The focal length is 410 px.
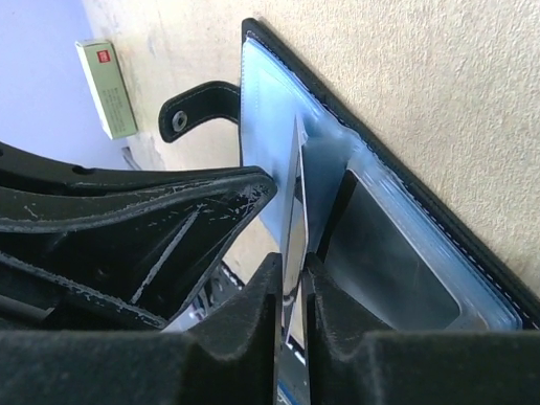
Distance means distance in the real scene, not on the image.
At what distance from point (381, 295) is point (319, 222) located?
0.036 metres

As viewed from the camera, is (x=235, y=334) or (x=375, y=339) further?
(x=235, y=334)

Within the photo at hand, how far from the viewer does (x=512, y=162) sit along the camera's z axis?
0.288ft

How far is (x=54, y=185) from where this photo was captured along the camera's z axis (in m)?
0.166

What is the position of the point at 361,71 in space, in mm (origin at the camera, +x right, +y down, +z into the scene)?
(28, -39, 123)

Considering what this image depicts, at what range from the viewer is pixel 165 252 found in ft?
0.584

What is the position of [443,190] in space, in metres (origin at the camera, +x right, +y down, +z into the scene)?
(0.047, -0.003, 0.109)

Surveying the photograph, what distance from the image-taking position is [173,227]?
178 mm

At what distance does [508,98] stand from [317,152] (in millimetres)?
63

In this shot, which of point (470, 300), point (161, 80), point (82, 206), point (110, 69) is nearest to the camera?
point (470, 300)

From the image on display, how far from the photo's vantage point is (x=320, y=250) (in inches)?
6.56

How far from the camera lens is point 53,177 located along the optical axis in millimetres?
167

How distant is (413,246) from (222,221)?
0.317 ft

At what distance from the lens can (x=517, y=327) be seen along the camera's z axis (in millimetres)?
91

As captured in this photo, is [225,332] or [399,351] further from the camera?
[225,332]

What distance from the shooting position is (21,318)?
0.496 ft

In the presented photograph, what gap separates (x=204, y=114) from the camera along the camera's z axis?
0.204 meters

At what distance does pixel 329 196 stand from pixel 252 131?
0.058m

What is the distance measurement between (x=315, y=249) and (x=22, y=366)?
13.9cm

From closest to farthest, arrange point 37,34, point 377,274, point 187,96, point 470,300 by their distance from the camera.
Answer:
point 470,300 → point 377,274 → point 187,96 → point 37,34

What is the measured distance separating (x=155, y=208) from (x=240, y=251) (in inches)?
5.86

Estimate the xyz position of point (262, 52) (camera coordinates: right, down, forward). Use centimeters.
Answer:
(-0.3, -5.6, 15.7)

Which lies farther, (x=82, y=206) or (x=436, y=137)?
(x=82, y=206)
